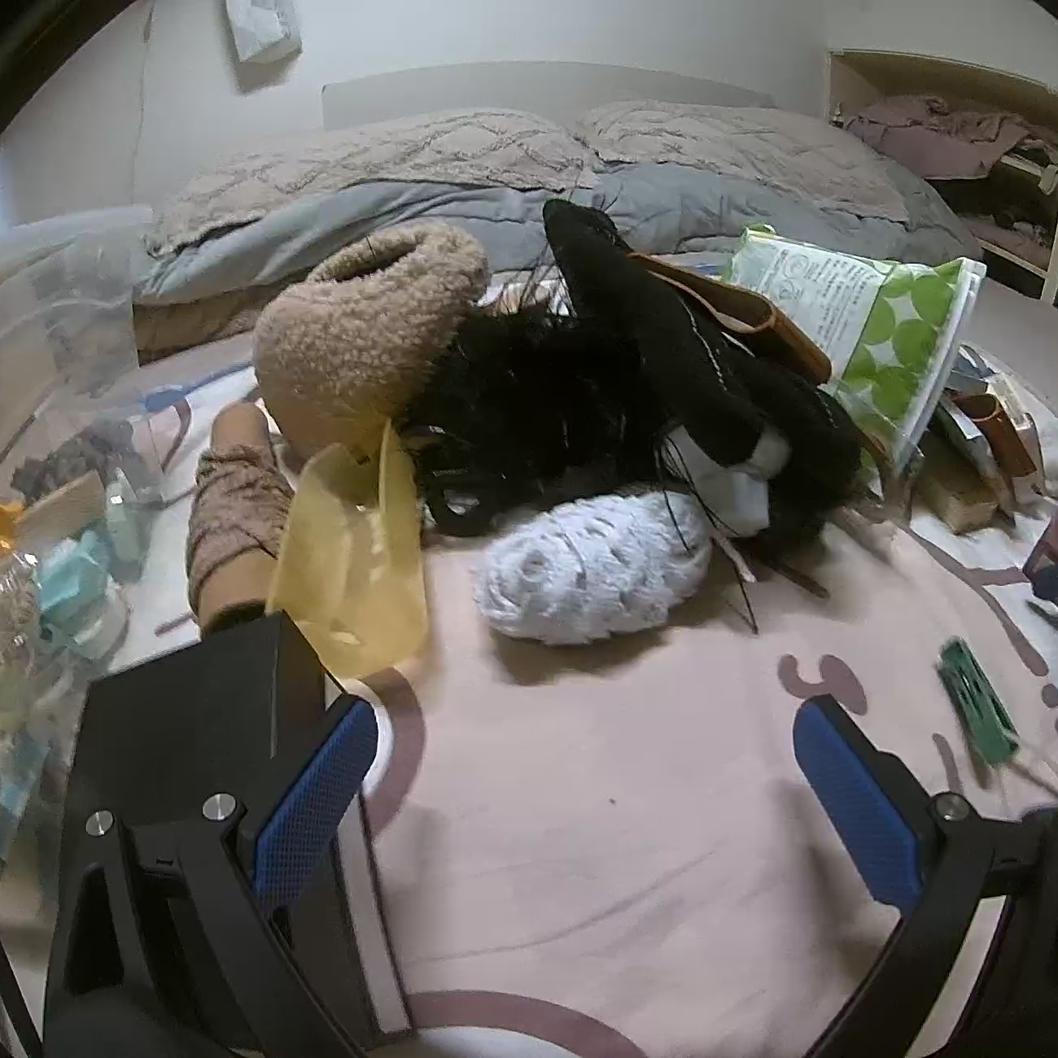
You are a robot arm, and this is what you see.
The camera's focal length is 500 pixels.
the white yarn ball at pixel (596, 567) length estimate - 7.7 centimetres.
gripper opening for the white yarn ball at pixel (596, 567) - 4.3 centimetres.
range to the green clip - 12.0 centimetres.
